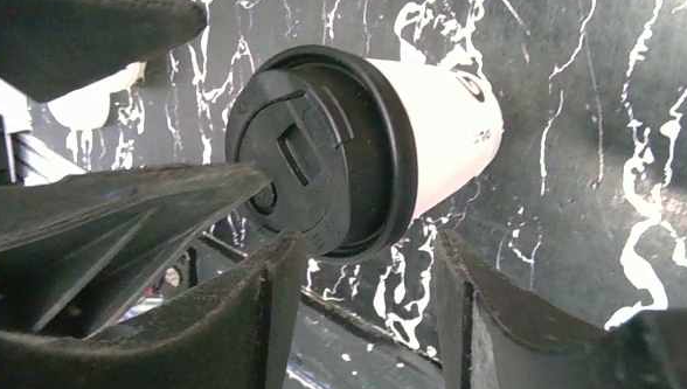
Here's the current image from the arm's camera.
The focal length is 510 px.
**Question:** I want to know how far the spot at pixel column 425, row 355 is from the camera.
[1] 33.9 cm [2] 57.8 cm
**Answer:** 1

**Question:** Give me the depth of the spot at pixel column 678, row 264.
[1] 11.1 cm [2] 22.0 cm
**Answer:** 2

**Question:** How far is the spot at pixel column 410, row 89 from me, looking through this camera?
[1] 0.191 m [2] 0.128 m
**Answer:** 1

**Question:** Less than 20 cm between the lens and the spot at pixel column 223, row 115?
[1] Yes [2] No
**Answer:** 2

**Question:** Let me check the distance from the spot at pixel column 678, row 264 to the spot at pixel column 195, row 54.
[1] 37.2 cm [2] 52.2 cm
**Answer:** 1

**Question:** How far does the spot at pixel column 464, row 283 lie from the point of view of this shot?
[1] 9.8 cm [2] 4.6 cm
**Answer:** 1

